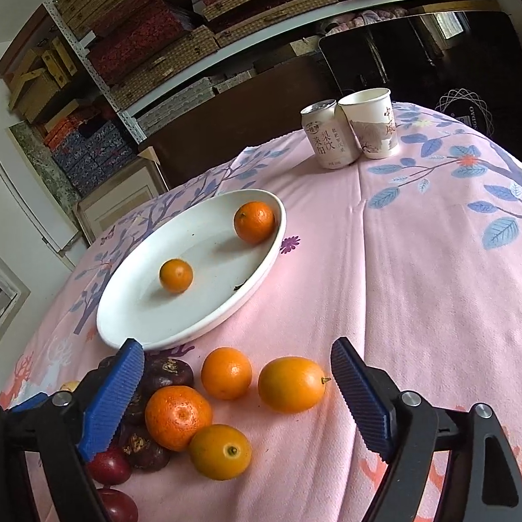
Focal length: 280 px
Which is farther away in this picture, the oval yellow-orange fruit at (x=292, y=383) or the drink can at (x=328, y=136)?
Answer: drink can
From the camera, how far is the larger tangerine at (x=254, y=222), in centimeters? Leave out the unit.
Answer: 29.5
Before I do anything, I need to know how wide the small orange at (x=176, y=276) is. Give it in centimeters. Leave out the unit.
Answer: 3.8
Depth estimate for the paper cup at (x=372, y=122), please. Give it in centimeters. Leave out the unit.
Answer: 28.5
